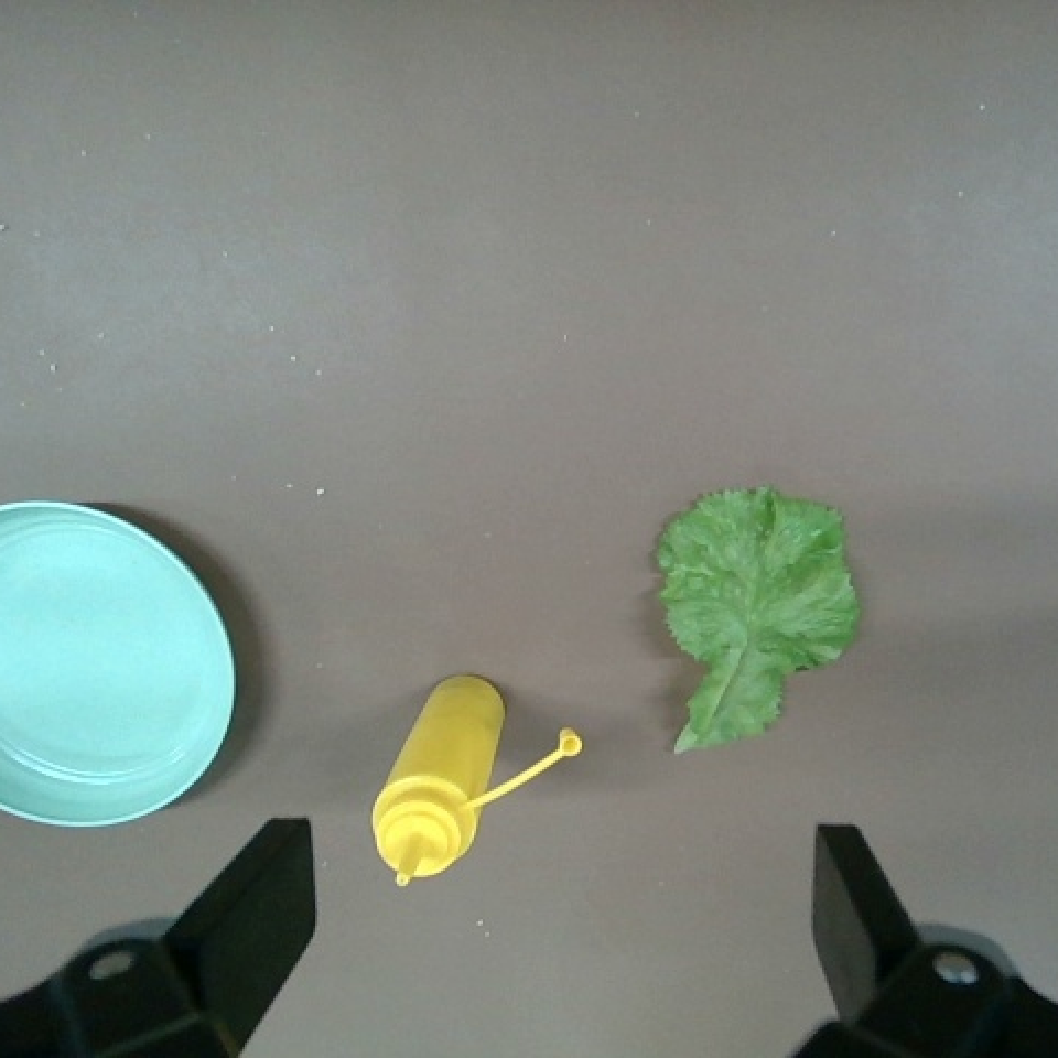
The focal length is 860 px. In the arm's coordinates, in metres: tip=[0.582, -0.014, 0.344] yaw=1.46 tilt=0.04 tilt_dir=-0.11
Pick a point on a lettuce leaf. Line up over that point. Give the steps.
Lettuce leaf: pixel (754, 607)
Where the gripper would land: (605, 540)
Gap right in the picture ~ 0.087 m
Gap up in the picture ~ -0.039 m
Picture right, in the arm's axes = (cos(yaw), sin(yaw)) = (cos(1.46), sin(1.46)) = (0.111, 0.994)
Picture up, in the arm's axes = (-sin(yaw), cos(yaw)) = (-0.994, 0.111)
Move = gap right * picture right + gap up * picture up = 0.087 * (0.111, 0.994) + (-0.039) * (-0.994, 0.111) = (0.048, 0.082) m
New position = tip + move = (0.582, -0.014) + (0.048, 0.082) = (0.630, 0.068) m
Length of the move = sqrt(0.048**2 + 0.082**2) = 0.095 m
Lined up before moving (within 0.02 m)? 0.095 >= 0.02, so no
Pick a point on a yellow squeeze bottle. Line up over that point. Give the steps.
Yellow squeeze bottle: pixel (439, 779)
Where the gripper would land: (605, 540)
Gap right in the picture ~ -0.076 m
Gap up in the picture ~ -0.089 m
Picture right, in the arm's axes = (cos(yaw), sin(yaw)) = (cos(1.46), sin(1.46)) = (0.111, 0.994)
Picture up, in the arm's axes = (-sin(yaw), cos(yaw)) = (-0.994, 0.111)
Move = gap right * picture right + gap up * picture up = -0.076 * (0.111, 0.994) + (-0.089) * (-0.994, 0.111) = (0.080, -0.085) m
New position = tip + move = (0.582, -0.014) + (0.080, -0.085) = (0.662, -0.099) m
Length of the move = sqrt(0.080**2 + (-0.085)**2) = 0.117 m
Lined up before moving (within 0.02 m)? 0.117 >= 0.02, so no
